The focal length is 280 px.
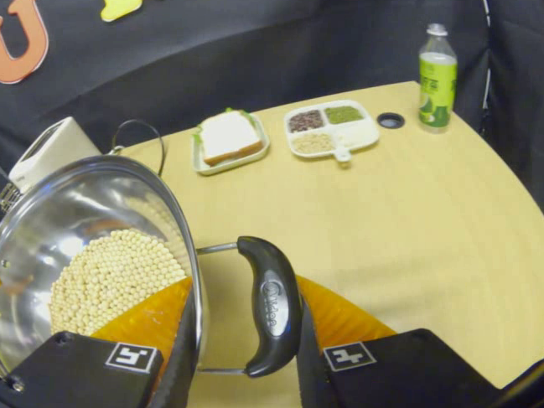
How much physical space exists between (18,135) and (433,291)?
45.50 inches

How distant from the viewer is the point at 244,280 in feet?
1.07

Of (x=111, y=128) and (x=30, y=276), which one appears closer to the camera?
(x=30, y=276)

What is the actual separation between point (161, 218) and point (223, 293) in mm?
168

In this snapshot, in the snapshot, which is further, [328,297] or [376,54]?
[376,54]

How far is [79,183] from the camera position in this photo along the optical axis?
212 millimetres

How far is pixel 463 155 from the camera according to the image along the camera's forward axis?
1.206 feet

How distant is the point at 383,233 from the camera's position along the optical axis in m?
0.33

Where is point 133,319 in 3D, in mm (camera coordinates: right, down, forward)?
(-55, 57, 93)

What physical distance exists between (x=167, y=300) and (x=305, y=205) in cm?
29.7

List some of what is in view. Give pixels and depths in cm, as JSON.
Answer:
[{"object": "green-labelled bottle", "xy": [437, 80], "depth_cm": 32.9}, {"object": "plate", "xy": [217, 167], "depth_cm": 47.2}]

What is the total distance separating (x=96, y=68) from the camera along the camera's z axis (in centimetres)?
52.1

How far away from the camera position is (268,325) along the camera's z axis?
0.10m

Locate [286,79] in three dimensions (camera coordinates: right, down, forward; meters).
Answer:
(0.047, -0.374, 0.650)

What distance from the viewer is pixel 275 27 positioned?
52.9 cm

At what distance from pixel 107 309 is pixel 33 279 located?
0.13 meters

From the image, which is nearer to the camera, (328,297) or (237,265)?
(328,297)

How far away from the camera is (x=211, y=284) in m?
0.33
